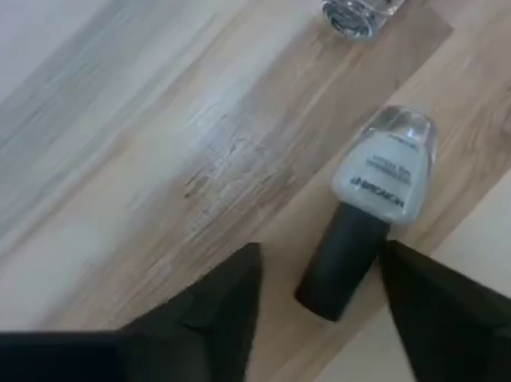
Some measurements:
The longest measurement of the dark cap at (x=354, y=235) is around 3 centimetres.
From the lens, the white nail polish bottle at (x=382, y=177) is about 9 centimetres away.
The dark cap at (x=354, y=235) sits 10 centimetres from the camera.
